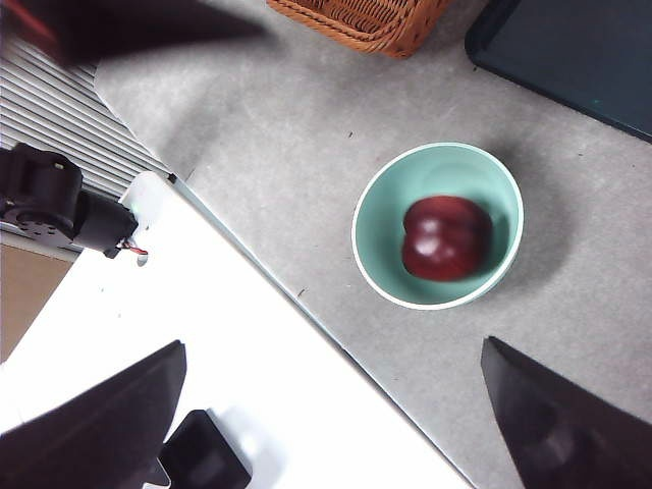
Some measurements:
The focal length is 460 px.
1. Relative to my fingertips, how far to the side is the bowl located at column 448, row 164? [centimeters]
8.5 right
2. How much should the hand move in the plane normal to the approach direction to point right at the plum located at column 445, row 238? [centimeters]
7.4 right / 3.7 down
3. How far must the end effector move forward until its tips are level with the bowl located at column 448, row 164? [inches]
9.3
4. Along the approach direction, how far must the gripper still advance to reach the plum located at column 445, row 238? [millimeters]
184
